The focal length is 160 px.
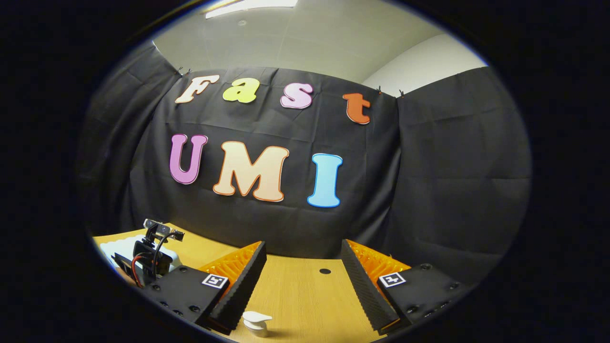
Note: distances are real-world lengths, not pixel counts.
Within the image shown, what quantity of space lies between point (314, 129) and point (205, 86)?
94.3cm

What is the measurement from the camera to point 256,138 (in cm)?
78.0

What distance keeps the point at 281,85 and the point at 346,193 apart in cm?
92.4

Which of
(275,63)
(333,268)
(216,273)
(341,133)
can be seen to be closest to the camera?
(216,273)

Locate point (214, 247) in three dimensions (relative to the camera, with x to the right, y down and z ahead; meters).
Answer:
(-0.486, 0.441, 0.618)

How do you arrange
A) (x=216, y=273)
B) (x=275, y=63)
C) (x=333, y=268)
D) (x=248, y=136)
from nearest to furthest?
(x=216, y=273) < (x=333, y=268) < (x=248, y=136) < (x=275, y=63)

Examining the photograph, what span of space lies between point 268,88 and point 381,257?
110.9cm

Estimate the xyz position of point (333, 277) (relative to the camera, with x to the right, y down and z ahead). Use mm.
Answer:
(133, 546, 559)

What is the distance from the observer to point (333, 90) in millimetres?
935

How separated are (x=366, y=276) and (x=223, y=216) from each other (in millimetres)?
796

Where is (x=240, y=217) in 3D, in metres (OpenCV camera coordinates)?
(-0.337, 0.251, 0.707)

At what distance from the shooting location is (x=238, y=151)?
749mm

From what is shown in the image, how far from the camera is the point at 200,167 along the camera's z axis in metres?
0.69

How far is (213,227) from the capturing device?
67.6 cm

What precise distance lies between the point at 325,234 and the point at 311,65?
2.93 meters

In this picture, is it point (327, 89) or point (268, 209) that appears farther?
point (327, 89)

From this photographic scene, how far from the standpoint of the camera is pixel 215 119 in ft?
2.46

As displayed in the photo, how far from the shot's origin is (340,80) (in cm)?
96.5

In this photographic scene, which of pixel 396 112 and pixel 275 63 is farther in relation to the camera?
pixel 275 63

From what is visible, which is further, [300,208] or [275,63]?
[275,63]

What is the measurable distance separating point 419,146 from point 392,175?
30.2cm

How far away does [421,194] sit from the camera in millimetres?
700

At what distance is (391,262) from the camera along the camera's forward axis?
9.0cm
